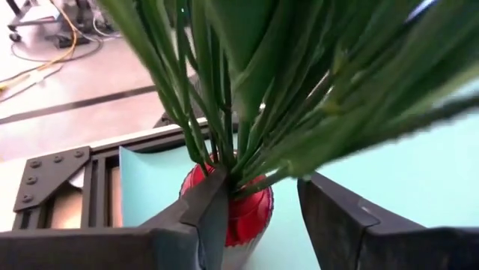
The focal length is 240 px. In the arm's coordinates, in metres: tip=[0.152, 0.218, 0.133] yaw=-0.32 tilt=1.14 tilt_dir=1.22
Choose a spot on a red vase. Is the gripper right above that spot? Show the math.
Red vase: pixel (250, 210)
Spot straight below the gripper: (264, 179)
Gap right in the picture: about -0.006 m
Gap up in the picture: about -0.008 m
Picture right, in the arm's axes = (cos(yaw), sin(yaw)) = (cos(-0.32), sin(-0.32)) = (0.949, -0.315)
Picture up, in the arm's axes = (-sin(yaw), cos(yaw)) = (0.315, 0.949)
Move = gap right * picture right + gap up * picture up = -0.006 * (0.949, -0.315) + (-0.008) * (0.315, 0.949) = (-0.008, -0.006) m
New position = tip + move = (0.152, 0.218) + (-0.008, -0.006) = (0.144, 0.212) m
Length of the move = sqrt((-0.008)^2 + (-0.006)^2) = 0.010 m
Lined up (within 0.02 m)? 0.010 < 0.02, so yes
